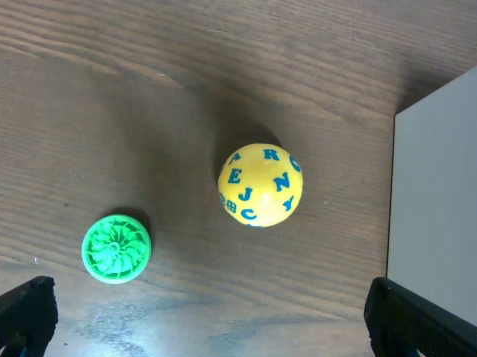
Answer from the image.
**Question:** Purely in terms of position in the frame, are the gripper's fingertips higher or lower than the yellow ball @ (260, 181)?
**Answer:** lower

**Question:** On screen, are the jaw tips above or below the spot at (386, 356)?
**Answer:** above

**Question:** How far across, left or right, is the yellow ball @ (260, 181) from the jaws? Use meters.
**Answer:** right by 0.039

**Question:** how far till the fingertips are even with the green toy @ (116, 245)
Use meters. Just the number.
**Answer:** 0.129

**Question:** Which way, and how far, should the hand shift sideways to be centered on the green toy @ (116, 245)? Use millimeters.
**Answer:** left by 67

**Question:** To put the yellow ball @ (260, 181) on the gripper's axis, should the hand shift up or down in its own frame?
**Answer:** down

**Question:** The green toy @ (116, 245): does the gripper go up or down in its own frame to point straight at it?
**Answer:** down

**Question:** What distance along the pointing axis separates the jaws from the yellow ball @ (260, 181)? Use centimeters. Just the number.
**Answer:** 13.4

